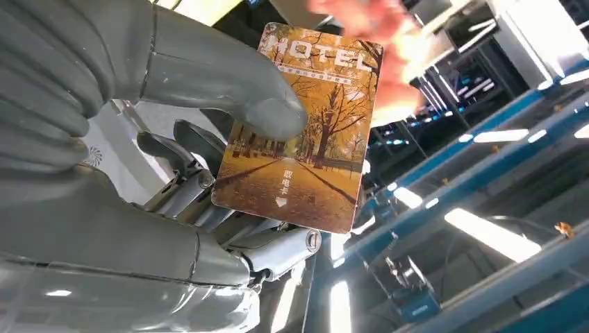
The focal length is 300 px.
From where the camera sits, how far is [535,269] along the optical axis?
195.6 centimetres

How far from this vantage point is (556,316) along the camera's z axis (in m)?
1.68

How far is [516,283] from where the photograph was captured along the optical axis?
1972 millimetres
